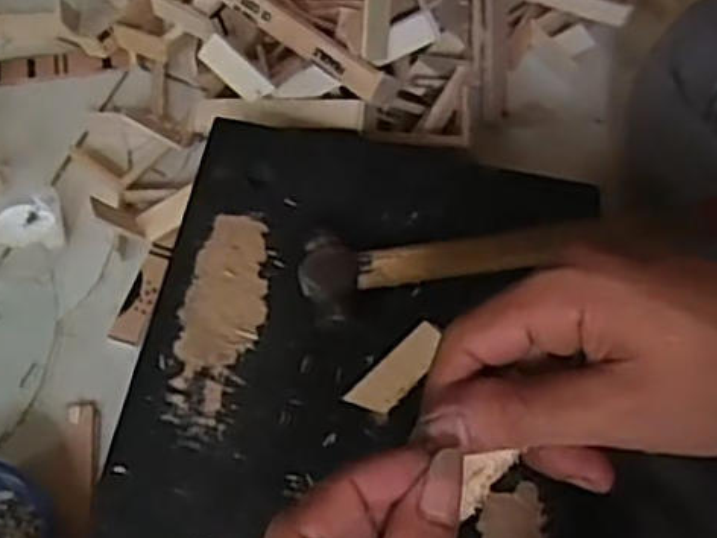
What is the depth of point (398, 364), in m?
0.413
